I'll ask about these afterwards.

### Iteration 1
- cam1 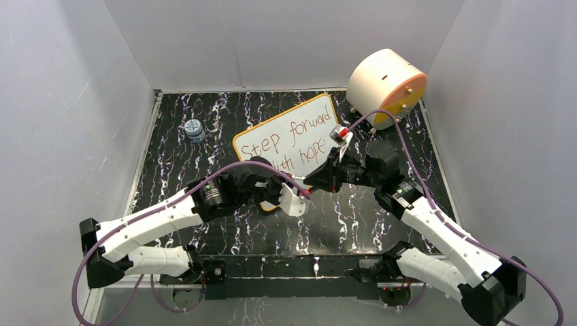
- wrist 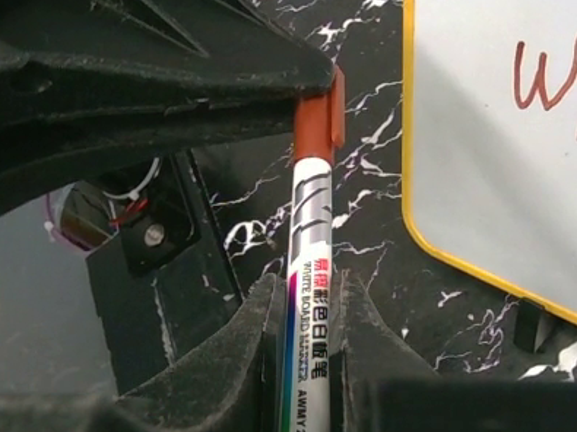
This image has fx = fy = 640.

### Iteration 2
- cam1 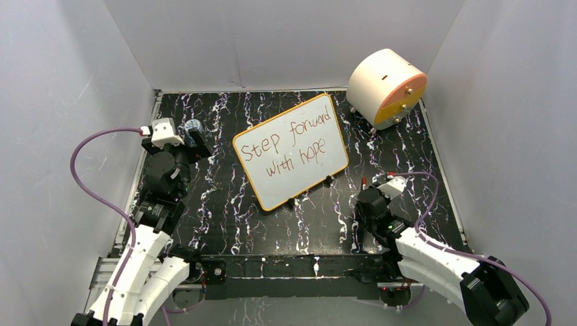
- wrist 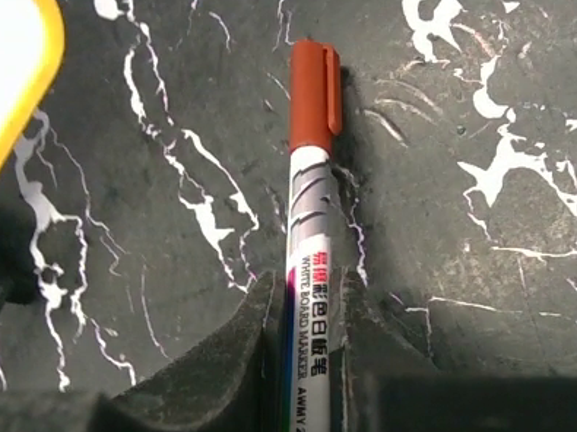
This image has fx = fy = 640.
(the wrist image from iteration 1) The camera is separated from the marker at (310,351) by 12 cm.
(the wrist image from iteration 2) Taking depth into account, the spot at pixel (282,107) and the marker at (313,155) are 4 cm apart.
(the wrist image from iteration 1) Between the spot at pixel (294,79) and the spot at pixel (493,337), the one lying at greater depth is the spot at pixel (493,337).
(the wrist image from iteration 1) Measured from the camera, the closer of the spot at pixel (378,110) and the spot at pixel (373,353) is the spot at pixel (373,353).
